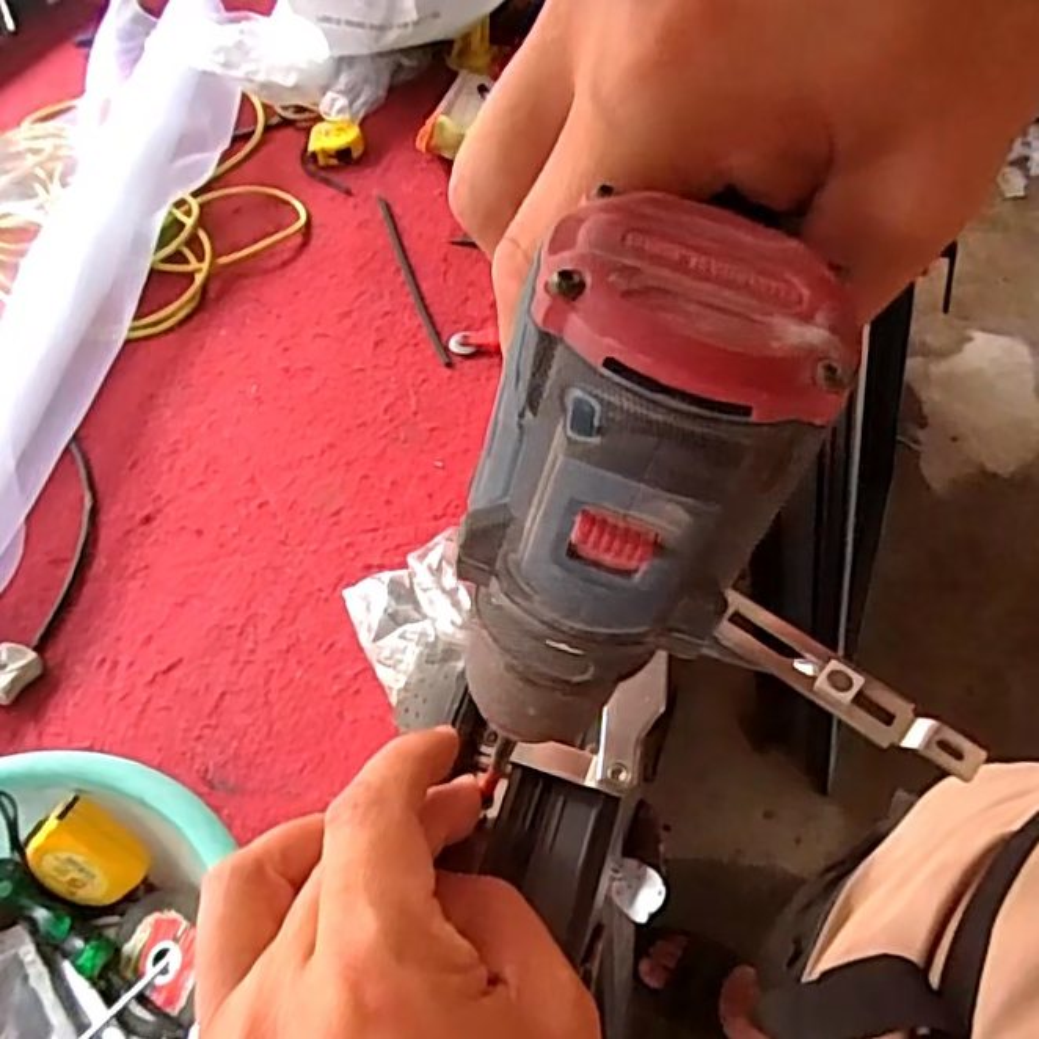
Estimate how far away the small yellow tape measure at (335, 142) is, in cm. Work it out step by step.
Edge pixels: (307, 143), (365, 144)
True span ≈ 7.6 cm
Apparent span = √((365 − 307)² + (144 − 143)²) = 58 px
Focal length ≈ 880 px
Depth = focal length × true span / apparent span = 880 × 7.6 / 58 = 115.3 cm
